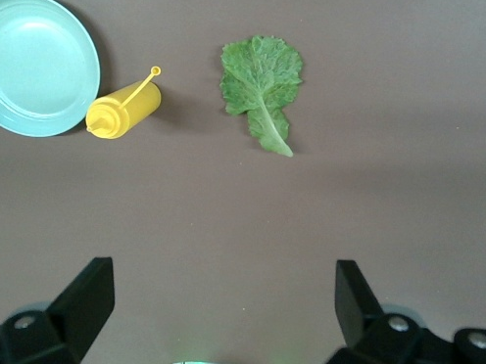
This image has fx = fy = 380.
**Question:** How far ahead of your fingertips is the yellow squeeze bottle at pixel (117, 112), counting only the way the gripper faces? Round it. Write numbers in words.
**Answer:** twenty-five centimetres

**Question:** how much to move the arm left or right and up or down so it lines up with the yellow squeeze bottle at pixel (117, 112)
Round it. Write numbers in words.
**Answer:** thirteen centimetres left / five centimetres up

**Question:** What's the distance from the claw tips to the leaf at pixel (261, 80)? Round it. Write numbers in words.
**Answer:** thirty-eight centimetres

